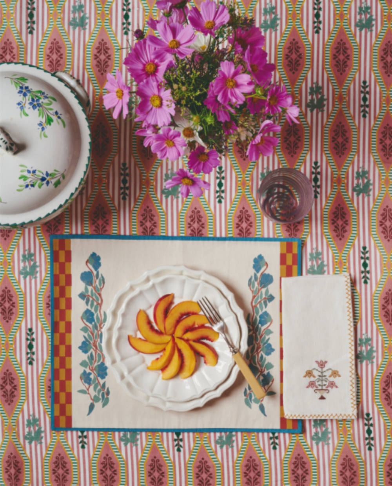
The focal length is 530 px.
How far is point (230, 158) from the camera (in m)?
1.02
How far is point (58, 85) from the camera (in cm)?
88.6
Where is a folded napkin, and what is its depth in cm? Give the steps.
Location: (318, 347)
Opposite edges: (316, 275), (320, 417)
Apparent size = sqrt((320 - 316)^2 + (417 - 275)^2) = 142 px
Actual size: about 26.8 cm
Distance from the camera = focal length * actual size / apparent size = 530 * 26.8 / 142 = 100.0 cm
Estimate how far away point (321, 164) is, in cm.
102.2
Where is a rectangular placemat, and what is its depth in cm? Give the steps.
Location: (130, 262)
Opposite edges: (52, 338), (279, 320)
Apparent size = sqrt((279 - 52)^2 + (338 - 320)^2) = 228 px
Actual size: about 43.4 cm
Distance from the camera = focal length * actual size / apparent size = 530 * 43.4 / 228 = 100.9 cm
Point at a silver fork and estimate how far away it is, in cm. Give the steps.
Location: (234, 351)
Opposite edges: (202, 298), (262, 397)
Apparent size = sqrt((262 - 202)^2 + (397 - 298)^2) = 116 px
Actual size: about 21.2 cm
Distance from the camera = focal length * actual size / apparent size = 530 * 21.2 / 116 = 96.9 cm
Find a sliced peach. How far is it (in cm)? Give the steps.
Location: (162, 310)
Opposite edges: (158, 328), (167, 293)
Apparent size = sqrt((167 - 158)^2 + (328 - 293)^2) = 36 px
Actual size: about 6.7 cm
Distance from the camera = focal length * actual size / apparent size = 530 * 6.7 / 36 = 98.6 cm
